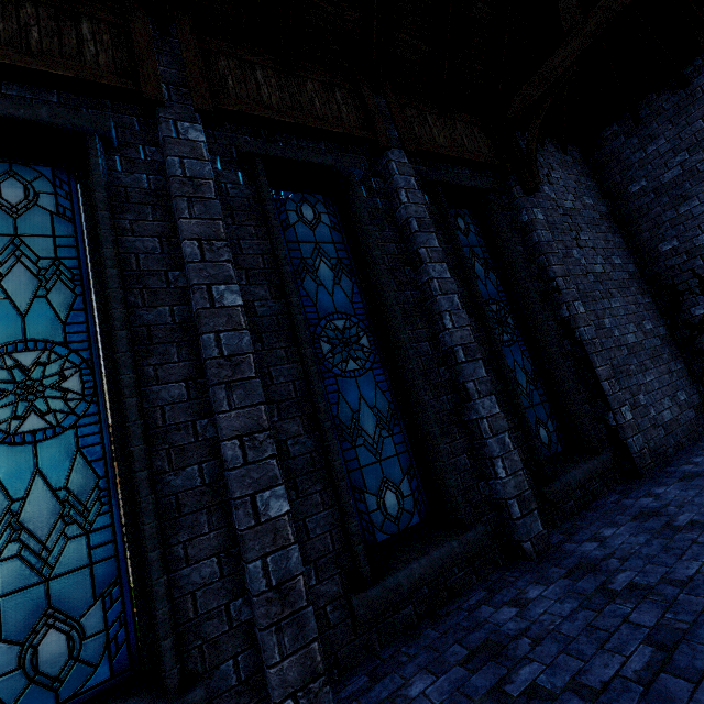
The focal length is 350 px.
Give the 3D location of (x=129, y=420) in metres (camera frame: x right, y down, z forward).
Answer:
(-1.80, 0.56, 2.84)

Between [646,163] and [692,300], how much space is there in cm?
323

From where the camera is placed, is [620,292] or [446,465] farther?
[620,292]

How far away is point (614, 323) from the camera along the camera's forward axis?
22.4 ft

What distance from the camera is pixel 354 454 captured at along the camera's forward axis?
4.01 meters

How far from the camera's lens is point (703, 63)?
6949 mm

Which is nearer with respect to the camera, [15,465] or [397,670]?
[15,465]

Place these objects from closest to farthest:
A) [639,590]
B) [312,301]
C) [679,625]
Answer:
[679,625] → [639,590] → [312,301]

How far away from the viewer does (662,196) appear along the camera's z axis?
7.74 m

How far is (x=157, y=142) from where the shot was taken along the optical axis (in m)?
3.87

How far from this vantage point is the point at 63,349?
10.1 ft

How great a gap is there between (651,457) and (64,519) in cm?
799

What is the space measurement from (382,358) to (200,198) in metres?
2.74

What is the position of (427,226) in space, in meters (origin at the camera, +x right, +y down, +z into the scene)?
(1.09, -1.82, 5.09)

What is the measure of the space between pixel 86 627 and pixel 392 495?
2861 mm

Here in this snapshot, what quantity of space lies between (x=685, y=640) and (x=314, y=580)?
9.04ft

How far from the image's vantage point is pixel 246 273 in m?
3.86

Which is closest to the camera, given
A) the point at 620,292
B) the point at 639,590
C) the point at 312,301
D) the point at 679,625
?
the point at 679,625

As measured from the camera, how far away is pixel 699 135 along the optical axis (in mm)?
7137

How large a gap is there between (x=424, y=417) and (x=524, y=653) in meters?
2.24

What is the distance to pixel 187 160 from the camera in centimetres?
366

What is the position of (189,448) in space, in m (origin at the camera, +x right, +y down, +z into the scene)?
(-1.42, 0.84, 3.08)
